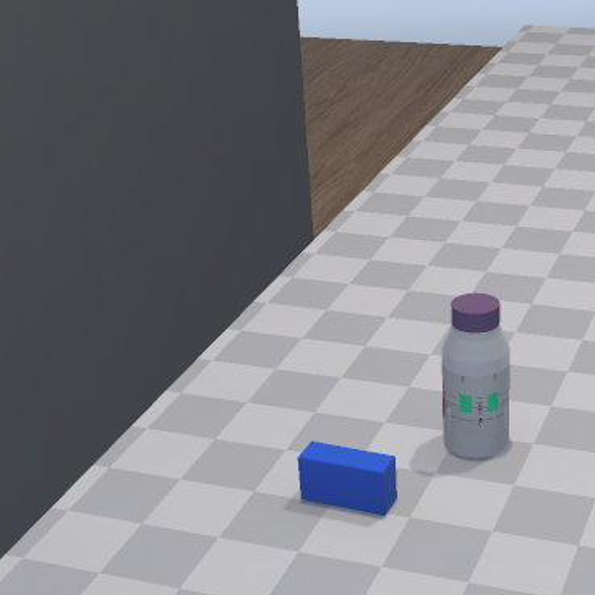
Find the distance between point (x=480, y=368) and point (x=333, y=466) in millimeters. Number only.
110
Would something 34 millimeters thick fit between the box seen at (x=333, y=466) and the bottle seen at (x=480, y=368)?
Yep.
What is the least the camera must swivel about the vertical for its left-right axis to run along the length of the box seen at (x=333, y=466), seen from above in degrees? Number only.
25
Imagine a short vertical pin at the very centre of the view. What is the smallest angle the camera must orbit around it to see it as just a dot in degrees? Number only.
65
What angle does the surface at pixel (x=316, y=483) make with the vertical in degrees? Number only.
0
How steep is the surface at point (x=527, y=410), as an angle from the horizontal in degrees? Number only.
0
